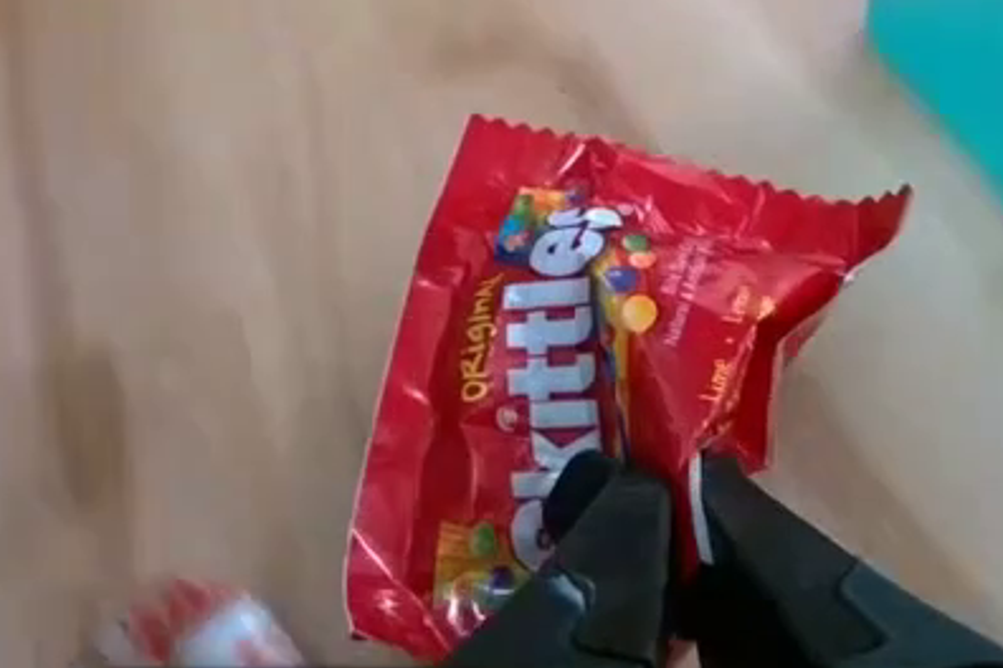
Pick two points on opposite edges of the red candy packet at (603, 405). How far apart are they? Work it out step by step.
True size ≈ 5.4 cm
Edge pixels: (393, 348), (769, 451)
Size in pixels = √((769 - 393)² + (451 - 348)²) = 390 px
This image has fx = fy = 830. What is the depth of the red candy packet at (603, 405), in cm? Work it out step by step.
Depth = focal length · true size / size in pixels = 830 · 5.4 / 390 = 11.5 cm
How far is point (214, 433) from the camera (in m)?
0.134
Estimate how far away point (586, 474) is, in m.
0.105
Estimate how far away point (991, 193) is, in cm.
17.1
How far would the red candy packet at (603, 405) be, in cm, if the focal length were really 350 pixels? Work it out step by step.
Depth = focal length · true size / size in pixels = 350 · 5.4 / 390 = 4.8 cm
